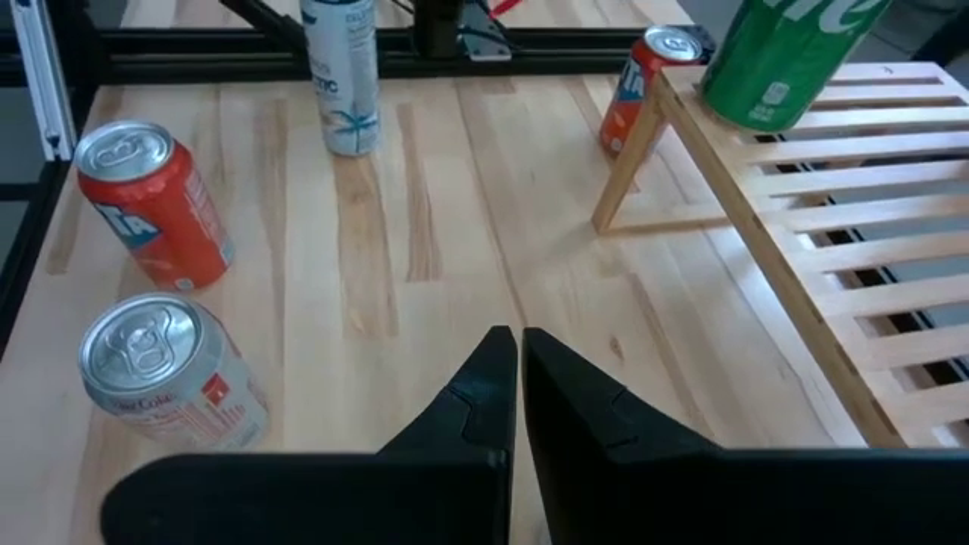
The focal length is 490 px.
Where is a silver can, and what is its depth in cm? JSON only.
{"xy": [358, 118], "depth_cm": 45.6}
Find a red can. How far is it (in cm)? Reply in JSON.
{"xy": [140, 182], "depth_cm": 29.8}
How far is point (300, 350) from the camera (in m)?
0.374
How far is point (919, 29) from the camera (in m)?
2.634
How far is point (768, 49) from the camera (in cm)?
27.5
